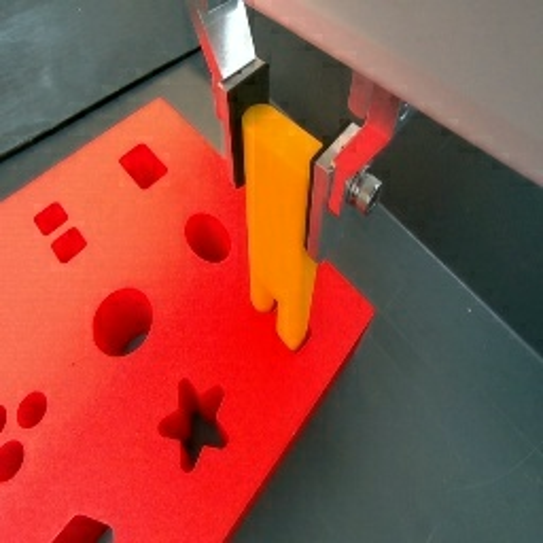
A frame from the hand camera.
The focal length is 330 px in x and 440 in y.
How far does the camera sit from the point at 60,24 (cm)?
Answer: 33 centimeters
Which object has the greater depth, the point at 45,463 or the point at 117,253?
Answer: The point at 117,253
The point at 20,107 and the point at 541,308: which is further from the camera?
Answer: The point at 20,107
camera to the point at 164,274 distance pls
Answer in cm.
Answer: 21 centimeters
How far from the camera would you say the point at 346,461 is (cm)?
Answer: 22 centimeters
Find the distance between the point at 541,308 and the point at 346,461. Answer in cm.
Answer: 17 centimeters
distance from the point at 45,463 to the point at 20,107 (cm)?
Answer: 28 centimeters
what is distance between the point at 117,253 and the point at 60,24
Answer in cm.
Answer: 24 centimeters
